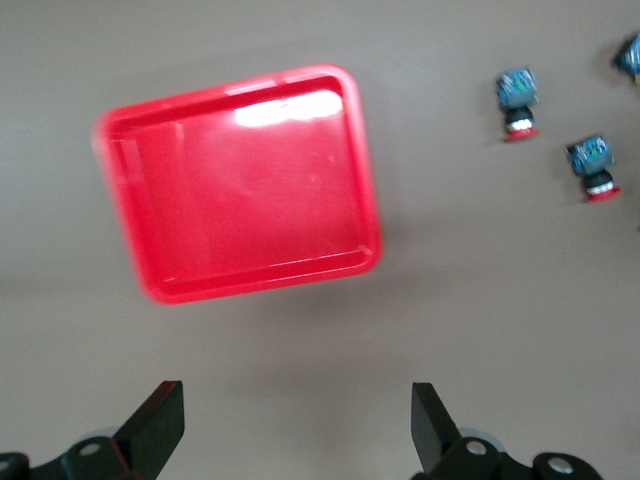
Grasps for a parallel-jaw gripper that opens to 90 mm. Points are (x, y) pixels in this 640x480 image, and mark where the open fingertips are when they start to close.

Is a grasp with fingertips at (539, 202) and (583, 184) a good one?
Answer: No

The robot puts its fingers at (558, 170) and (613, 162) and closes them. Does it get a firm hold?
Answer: Yes

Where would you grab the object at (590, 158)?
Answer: [[562, 182], [616, 151]]

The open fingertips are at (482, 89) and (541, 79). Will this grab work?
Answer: Yes

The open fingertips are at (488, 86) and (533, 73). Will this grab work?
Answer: Yes

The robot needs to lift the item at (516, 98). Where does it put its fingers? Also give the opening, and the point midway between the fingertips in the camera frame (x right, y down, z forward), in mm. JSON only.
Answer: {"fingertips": [[490, 111], [537, 101]], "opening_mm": 57, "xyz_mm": [235, -170, 474]}

